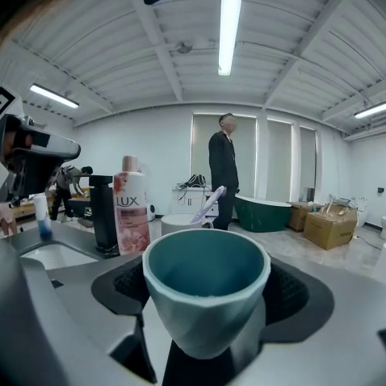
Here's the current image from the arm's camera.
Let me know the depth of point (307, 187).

about 2.86 metres

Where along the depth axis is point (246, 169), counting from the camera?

about 3.07 metres

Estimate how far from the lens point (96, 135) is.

about 3.34 metres

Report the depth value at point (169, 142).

about 3.13 metres

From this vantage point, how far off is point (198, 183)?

about 2.64 metres

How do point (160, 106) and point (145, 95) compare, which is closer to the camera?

point (145, 95)

